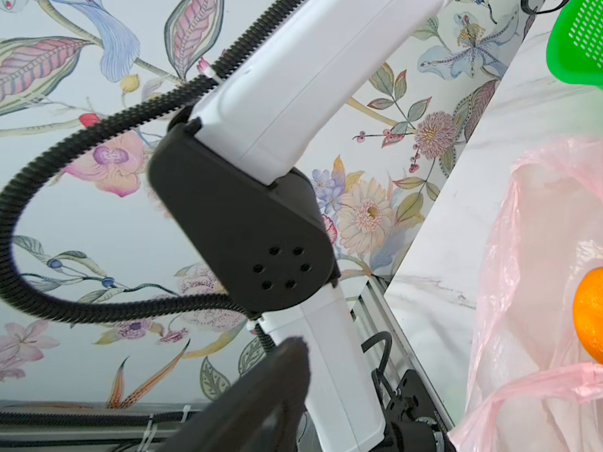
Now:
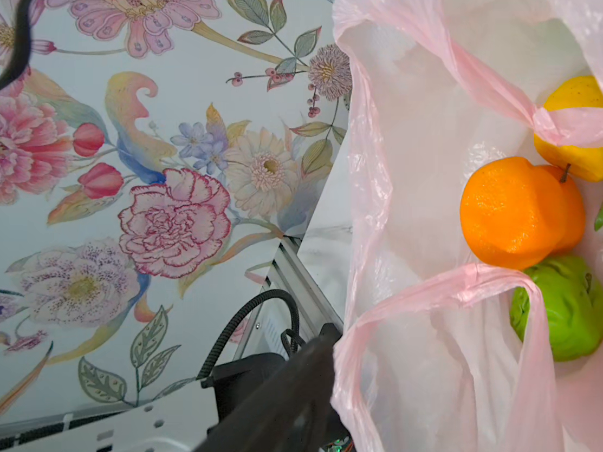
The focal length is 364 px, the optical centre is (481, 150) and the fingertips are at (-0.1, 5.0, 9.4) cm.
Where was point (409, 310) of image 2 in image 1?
[534, 394]
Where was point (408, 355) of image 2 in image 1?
[522, 434]
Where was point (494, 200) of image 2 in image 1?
out of view
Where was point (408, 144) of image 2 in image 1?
[533, 240]
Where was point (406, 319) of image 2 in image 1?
[524, 400]
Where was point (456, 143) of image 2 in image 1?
[568, 238]
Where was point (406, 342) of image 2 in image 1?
[520, 421]
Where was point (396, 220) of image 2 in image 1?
[516, 303]
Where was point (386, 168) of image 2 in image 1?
[517, 260]
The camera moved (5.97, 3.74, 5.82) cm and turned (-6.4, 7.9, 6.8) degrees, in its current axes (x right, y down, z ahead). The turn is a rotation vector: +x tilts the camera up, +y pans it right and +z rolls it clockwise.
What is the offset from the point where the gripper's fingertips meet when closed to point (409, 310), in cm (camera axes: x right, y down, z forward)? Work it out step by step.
In image 1: (534, 394)
Lens distortion: small
Without the rotation = (534, 394) rotated by (6.4, -7.9, -6.8) degrees = (506, 332)
Shift in x = 506 - 409 = 97 px
Pixels from centre = 506 - 481 = 25 px
Depth = (focal length × move right - pixels from centre × move ahead) / shift = (364 × 5.97 - 25 × 5.82) / 97 = (2173.08 - 145.5) / 97 = 2027.58 / 97 = 20.9 cm
Right of the camera ≈ -4.1 cm
Down from the camera ≈ 8.6 cm
Offset = (right, down, depth) - fingertips = (-4.1, 8.6, 20.9) - (-0.1, 5.0, 9.4) = (-4.0, 3.6, 11.5) cm
Is that point where the fingertips would close? no
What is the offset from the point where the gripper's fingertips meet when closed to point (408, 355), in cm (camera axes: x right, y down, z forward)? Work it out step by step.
In image 1: (522, 434)
Lens distortion: small
Without the rotation = (522, 434) rotated by (6.4, -7.9, -6.8) degrees = (499, 368)
Shift in x = 499 - 408 = 91 px
Pixels from centre = 499 - 481 = 18 px
Depth = (focal length × move right - pixels from centre × move ahead) / shift = (364 × 5.97 - 18 × 5.82) / 91 = (2173.08 - 104.76) / 91 = 2068.32 / 91 = 22.7 cm
Right of the camera ≈ -4.5 cm
Down from the camera ≈ 12.1 cm
Offset = (right, down, depth) - fingertips = (-4.5, 12.1, 22.7) - (-0.1, 5.0, 9.4) = (-4.4, 7.1, 13.3) cm
Is that point where the fingertips would close? no
